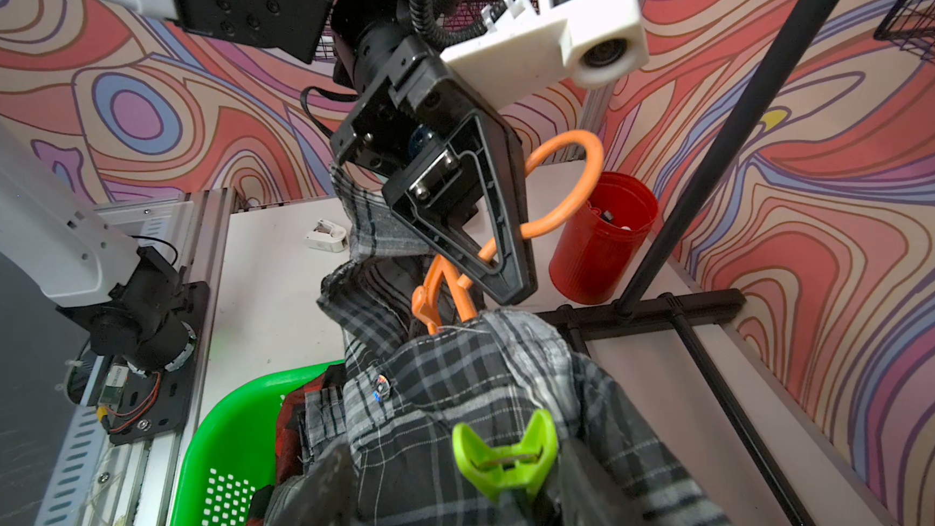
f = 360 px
**Question:** Give me the side offset to the grey plaid shirt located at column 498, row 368, measured from the fingertips. [m] Reply in plain English.
**Answer:** For the grey plaid shirt: 0.013 m to the right.

**Question:** Approach-axis distance from fingertips to the red cup, please. [m] Reply in plain English.
**Answer:** 0.374 m.

**Question:** I'm aiming for the red cup: left or right from here? Reply in plain English.
**Answer:** That's right.

